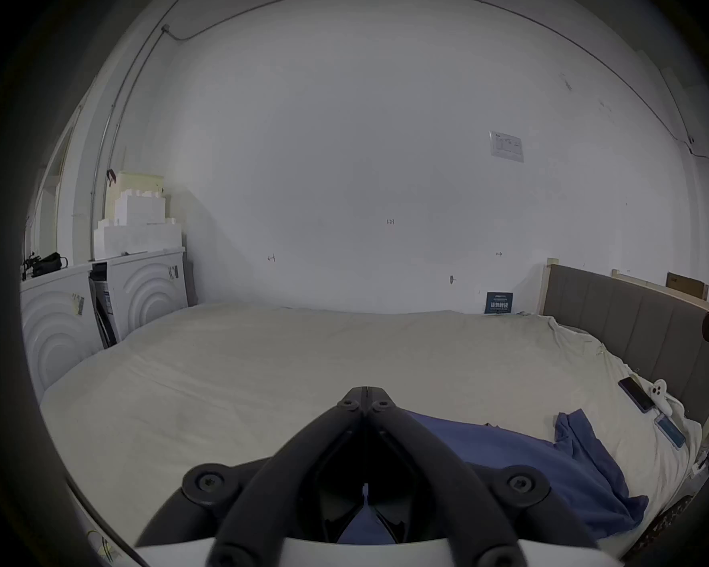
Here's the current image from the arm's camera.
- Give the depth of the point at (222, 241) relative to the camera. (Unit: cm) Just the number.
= 123.0
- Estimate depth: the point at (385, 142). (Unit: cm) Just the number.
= 102.5
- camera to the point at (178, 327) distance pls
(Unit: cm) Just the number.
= 77.9
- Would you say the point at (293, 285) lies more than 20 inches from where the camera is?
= Yes
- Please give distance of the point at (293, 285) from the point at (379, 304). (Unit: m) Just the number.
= 0.481
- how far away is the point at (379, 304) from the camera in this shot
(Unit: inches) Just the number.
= 46.5
